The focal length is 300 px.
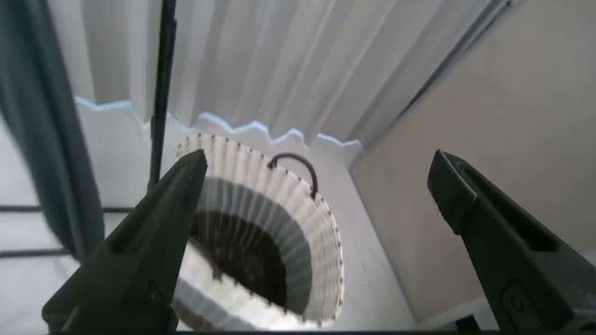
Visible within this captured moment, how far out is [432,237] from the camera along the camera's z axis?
1.176m

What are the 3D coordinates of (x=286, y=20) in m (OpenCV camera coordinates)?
(-0.028, -0.544, 1.097)

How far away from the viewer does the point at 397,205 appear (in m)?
1.356

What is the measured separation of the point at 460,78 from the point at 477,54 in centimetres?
10.0

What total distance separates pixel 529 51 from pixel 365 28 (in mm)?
557

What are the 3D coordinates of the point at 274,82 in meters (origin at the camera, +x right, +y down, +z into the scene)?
(-0.087, -0.374, 1.315)

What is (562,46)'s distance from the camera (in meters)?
0.867

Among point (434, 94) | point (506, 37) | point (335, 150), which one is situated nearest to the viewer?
point (506, 37)

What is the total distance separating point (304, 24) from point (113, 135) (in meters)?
0.866

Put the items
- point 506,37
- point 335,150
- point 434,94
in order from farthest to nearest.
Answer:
point 335,150, point 434,94, point 506,37

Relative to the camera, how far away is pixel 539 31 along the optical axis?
93.1cm

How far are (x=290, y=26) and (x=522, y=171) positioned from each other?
3.069 feet

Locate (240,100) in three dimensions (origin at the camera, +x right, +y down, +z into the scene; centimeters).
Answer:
(-24.0, -30.4, 134.8)

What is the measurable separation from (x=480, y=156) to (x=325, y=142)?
0.819 meters

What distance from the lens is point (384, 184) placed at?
1458 mm

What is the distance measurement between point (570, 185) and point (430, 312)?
2.140 ft

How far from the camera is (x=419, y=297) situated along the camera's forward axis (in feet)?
3.895

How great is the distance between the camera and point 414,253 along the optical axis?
1234 millimetres

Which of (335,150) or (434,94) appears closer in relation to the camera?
(434,94)

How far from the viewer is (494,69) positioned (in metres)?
1.045

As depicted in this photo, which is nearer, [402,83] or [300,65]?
[300,65]

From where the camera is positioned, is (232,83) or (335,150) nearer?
(232,83)

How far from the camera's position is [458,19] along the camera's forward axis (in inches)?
50.31
